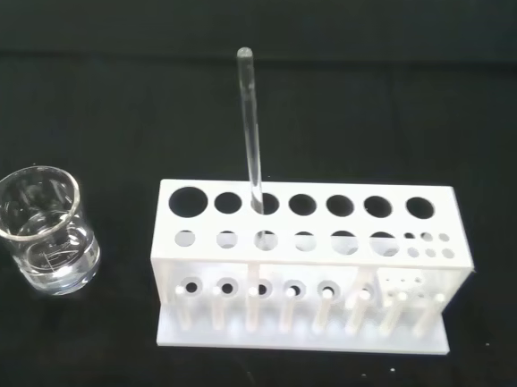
If you measured the white test tube rack at <359, 270> with a tape, what would you get along its longest side in centimeters? Number only. 22.5
How wide is the white test tube rack at <359, 270> from the gripper's point of view in centimeters? Number only. 13.1
